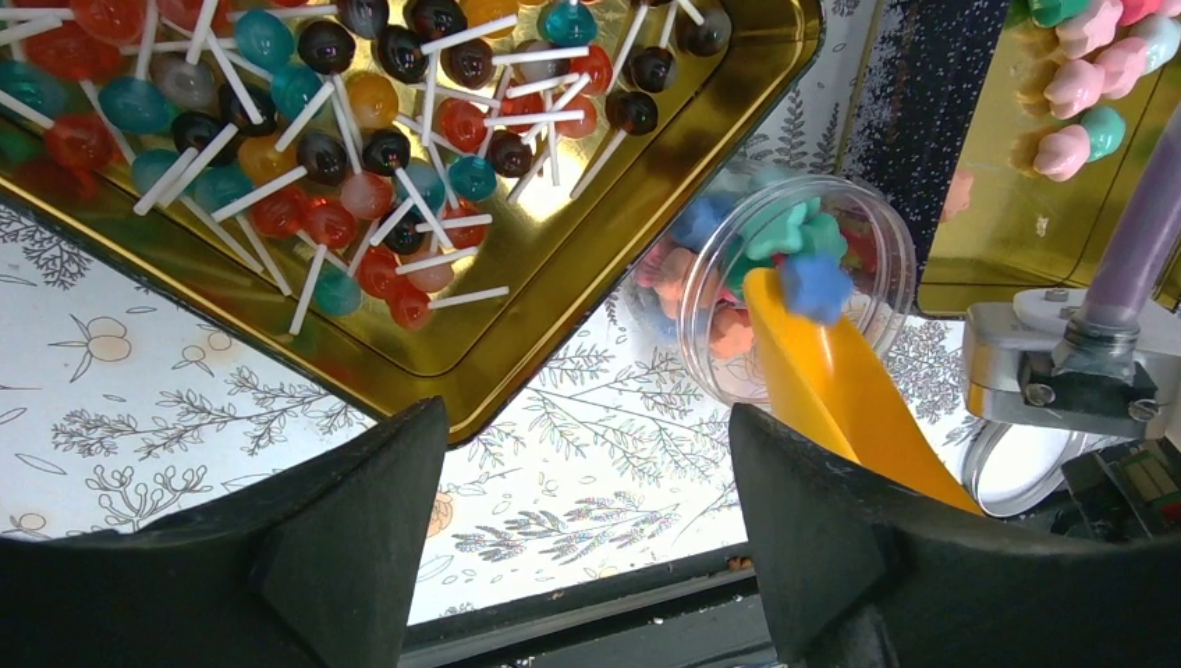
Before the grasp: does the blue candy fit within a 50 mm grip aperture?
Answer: yes
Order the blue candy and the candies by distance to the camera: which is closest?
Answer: the blue candy
